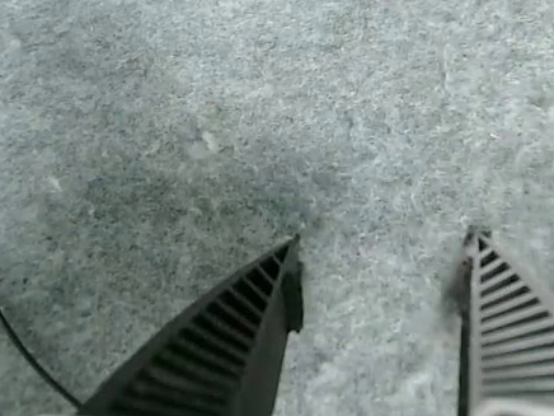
From the camera's point of view, is the spot at pixel <19, 75> or the spot at pixel <364, 341> farther away?
a: the spot at pixel <364, 341> b: the spot at pixel <19, 75>
b: the spot at pixel <19, 75>
the depth at the spot at pixel <155, 4>?
a: 0.134 m b: 0.228 m c: 0.079 m
b: 0.228 m
Estimate the distance from the camera to the spot at pixel <70, 311>.
a: 0.120 m b: 0.189 m c: 0.076 m
b: 0.189 m
Q: distance between the spot at pixel <364, 341> and the spot at pixel <70, 311>?
a: 0.367 m b: 0.184 m c: 0.731 m d: 0.092 m
d: 0.092 m
depth of the spot at pixel <0, 94>
a: 0.221 m b: 0.395 m c: 0.704 m
a: 0.221 m
